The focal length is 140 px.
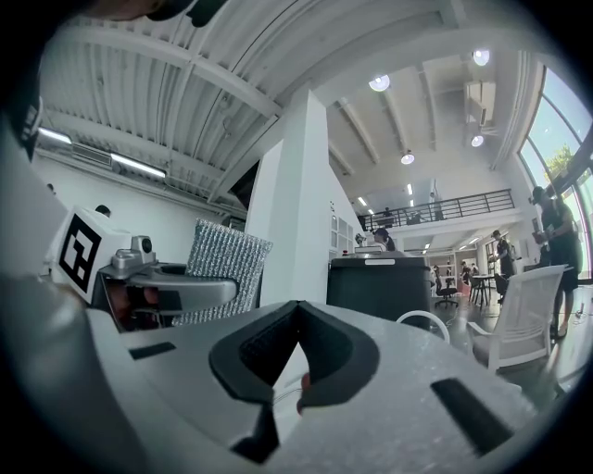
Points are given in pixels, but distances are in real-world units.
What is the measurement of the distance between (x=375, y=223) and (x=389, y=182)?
203.8 centimetres

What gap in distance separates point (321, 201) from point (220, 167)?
2.469 m

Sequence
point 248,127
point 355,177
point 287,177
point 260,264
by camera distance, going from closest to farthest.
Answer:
point 260,264
point 287,177
point 248,127
point 355,177

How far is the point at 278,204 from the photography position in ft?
2.294

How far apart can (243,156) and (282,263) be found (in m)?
1.868

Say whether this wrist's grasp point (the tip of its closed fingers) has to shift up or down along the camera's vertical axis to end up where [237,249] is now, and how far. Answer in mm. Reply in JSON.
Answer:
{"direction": "up", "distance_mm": 34}

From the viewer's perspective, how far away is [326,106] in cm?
105.7

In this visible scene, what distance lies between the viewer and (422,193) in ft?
15.684

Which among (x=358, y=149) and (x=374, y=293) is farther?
(x=358, y=149)

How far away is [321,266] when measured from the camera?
2.146 feet

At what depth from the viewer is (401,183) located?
192.28 inches

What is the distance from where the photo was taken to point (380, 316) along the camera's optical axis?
53.8 centimetres

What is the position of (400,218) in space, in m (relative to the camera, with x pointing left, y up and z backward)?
(-4.562, 0.570, -5.504)

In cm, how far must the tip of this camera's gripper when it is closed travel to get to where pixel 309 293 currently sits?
50.4

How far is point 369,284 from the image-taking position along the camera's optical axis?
0.607 meters

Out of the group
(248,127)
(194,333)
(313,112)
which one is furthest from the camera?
(248,127)

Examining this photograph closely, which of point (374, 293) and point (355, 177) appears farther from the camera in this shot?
point (355, 177)

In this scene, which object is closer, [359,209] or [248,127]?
[248,127]

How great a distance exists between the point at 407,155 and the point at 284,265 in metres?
6.402

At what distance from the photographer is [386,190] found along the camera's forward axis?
5.615 meters

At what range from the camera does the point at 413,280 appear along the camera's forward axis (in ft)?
1.717

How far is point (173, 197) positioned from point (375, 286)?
4.118 metres

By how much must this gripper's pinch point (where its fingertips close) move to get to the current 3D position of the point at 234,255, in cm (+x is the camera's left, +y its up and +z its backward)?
(6.2, 2.8, -3.2)

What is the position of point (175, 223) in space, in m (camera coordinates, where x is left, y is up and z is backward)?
(3.078, 0.197, -2.778)

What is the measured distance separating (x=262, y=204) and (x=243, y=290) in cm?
160.1

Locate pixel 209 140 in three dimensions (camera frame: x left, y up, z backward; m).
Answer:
(1.370, 1.392, -1.680)

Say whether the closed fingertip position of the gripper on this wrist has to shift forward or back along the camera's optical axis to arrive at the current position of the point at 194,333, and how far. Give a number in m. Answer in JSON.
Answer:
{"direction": "back", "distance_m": 0.062}
